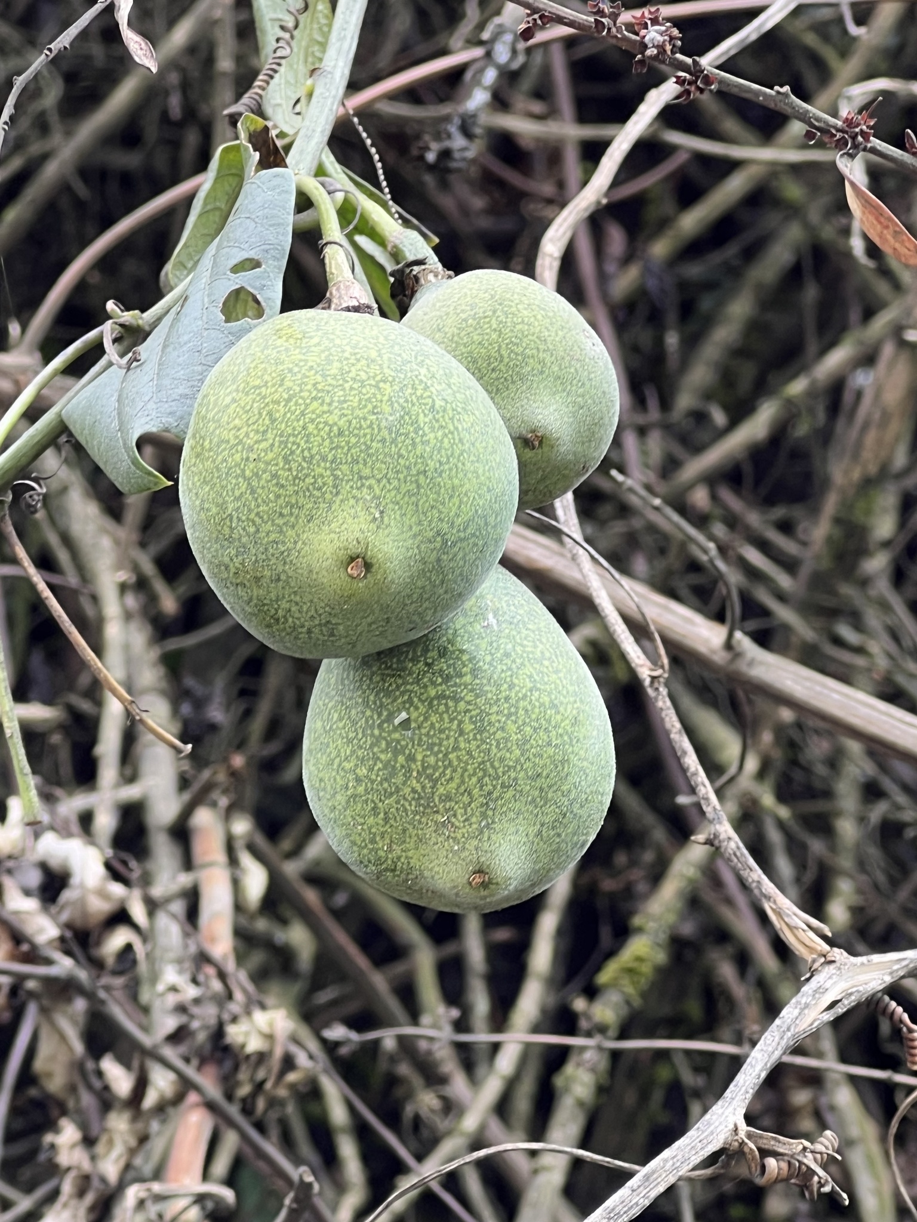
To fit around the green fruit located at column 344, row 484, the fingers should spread 6 cm.
